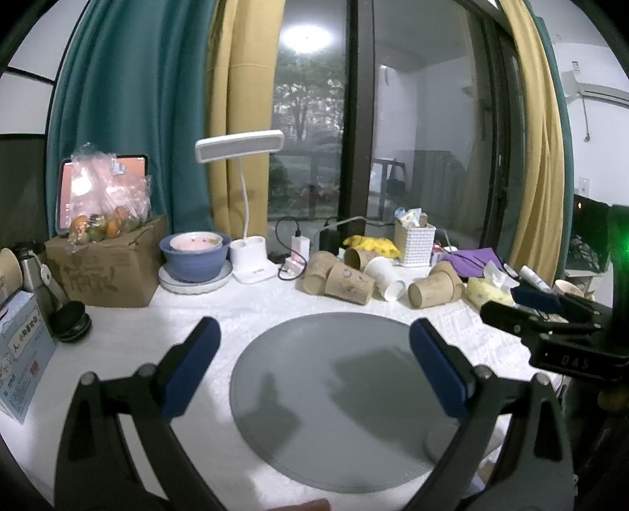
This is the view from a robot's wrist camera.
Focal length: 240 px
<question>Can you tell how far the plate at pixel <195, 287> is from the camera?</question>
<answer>Approximately 0.441 m</answer>
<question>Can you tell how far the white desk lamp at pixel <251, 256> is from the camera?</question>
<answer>Approximately 0.557 m</answer>
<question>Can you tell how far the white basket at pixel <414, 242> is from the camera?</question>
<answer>Approximately 0.629 m</answer>
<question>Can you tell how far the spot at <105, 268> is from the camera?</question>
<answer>Approximately 0.317 m</answer>
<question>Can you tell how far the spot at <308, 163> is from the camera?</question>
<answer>Approximately 0.702 m</answer>
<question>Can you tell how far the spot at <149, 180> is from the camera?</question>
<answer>Approximately 0.454 m</answer>
